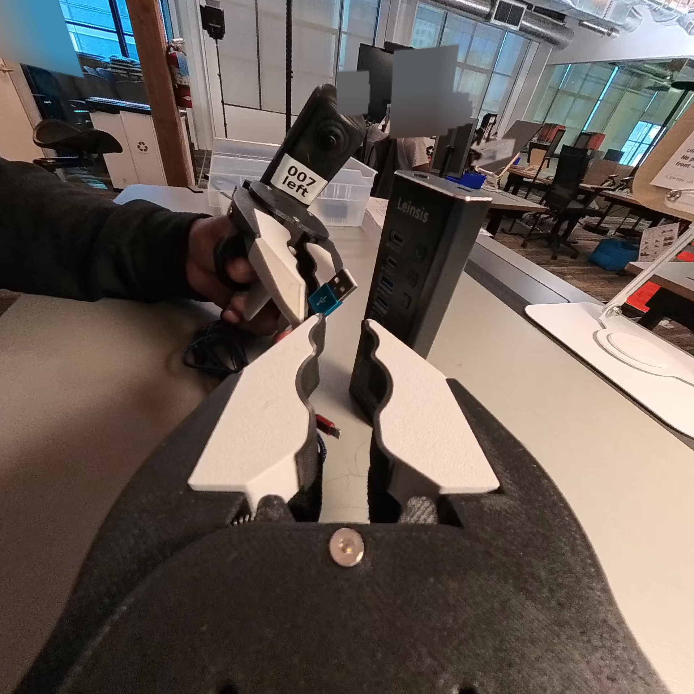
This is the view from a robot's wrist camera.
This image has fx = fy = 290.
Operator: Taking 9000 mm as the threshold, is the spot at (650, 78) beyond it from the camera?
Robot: no
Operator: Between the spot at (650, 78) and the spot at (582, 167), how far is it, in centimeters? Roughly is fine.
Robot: About 424 cm.
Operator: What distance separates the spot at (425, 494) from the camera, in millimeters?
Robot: Close to 65 mm.
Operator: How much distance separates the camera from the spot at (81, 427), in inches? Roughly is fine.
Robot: Roughly 8 in.
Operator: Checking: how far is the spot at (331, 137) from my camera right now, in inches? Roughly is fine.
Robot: I'd estimate 8 in.
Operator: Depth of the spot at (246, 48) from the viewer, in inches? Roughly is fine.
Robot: 192 in.
